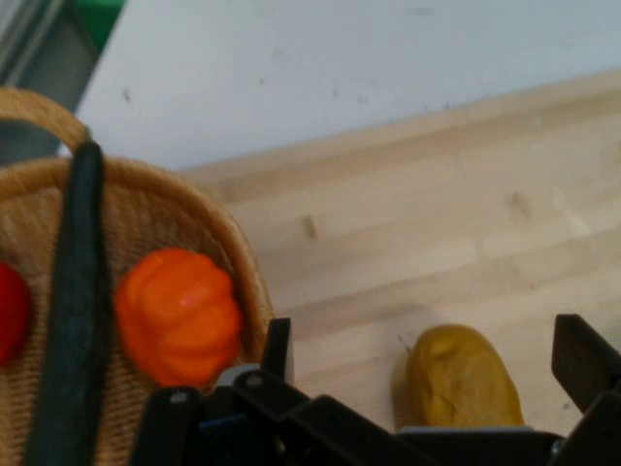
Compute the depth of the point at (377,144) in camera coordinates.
46.2 centimetres.
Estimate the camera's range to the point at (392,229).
42.1 centimetres.
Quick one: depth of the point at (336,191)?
44.2 centimetres.
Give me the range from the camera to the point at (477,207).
42.5 centimetres.
